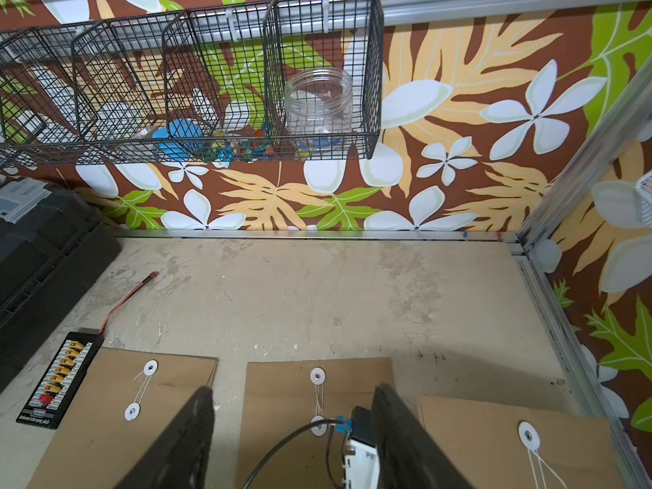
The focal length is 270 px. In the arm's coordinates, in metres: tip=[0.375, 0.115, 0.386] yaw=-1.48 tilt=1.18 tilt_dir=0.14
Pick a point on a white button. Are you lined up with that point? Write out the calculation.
White button: at (528, 435)
Spot straight below the gripper: (323, 474)
Offset right in the image ≈ 0.218 m
Offset up in the image ≈ 0.024 m
Image right, in the arm's axes = (cos(yaw), sin(yaw)) = (cos(-1.48), sin(-1.48)) = (0.091, -0.996)
Image up, in the arm's axes = (-sin(yaw), cos(yaw)) = (0.996, 0.091)
Move = offset right · image right + offset up · image up = 0.218 · (0.091, -0.996) + 0.024 · (0.996, 0.091) = (0.044, -0.215) m
Target = tip + move = (0.375, 0.115) + (0.044, -0.215) = (0.419, -0.100) m
Distance to move = √(0.044² + (-0.215)²) = 0.219 m
Lined up (within 0.02 m)? 0.219 ≥ 0.02, so no
